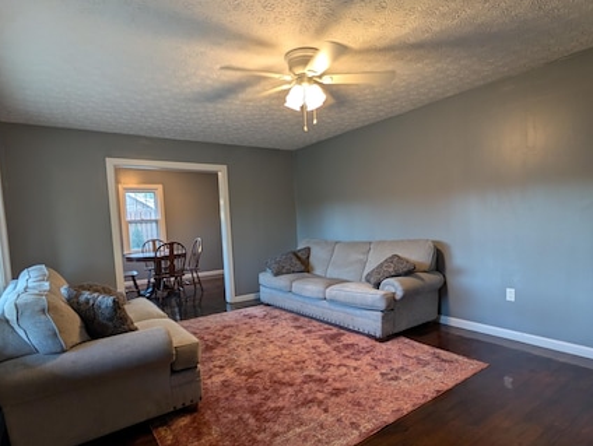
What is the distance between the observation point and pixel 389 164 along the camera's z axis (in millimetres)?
4481

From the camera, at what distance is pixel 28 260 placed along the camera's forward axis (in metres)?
3.81

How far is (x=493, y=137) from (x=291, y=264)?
2744mm

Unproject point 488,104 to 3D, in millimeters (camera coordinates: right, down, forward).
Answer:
(1787, -1092, 3525)

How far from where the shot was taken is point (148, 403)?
1.99 m

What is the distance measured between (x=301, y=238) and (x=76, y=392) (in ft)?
14.6

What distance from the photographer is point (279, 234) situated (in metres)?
5.84

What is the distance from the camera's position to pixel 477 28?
2446 millimetres

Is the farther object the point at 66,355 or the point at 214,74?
the point at 214,74

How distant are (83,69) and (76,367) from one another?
2.13 meters

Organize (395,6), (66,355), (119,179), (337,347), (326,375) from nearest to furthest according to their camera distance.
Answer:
(66,355)
(395,6)
(326,375)
(337,347)
(119,179)

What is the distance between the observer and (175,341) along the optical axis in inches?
85.6

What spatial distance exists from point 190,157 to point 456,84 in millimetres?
3297

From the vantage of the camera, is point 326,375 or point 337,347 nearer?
point 326,375

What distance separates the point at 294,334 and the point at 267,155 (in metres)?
3.09

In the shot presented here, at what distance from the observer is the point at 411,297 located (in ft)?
11.8

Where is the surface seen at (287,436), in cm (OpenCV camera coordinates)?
(-6, 121, 192)

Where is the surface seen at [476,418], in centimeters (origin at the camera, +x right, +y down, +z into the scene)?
(105, 116, 208)

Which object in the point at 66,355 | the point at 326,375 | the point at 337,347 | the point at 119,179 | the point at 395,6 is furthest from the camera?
the point at 119,179

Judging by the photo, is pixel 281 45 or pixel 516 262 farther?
pixel 516 262

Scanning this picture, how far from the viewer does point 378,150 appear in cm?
461

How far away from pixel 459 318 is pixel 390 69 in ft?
8.44

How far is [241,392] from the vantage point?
2.43m
